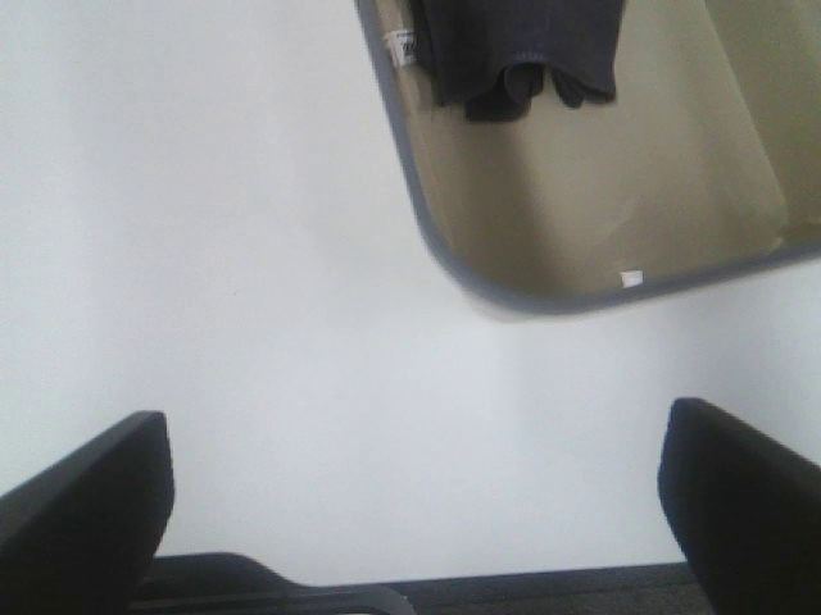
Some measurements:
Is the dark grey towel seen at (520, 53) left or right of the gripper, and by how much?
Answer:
right by 7.2 centimeters
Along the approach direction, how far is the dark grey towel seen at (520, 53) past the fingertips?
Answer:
30.9 centimeters
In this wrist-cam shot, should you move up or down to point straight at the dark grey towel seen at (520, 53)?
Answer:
up
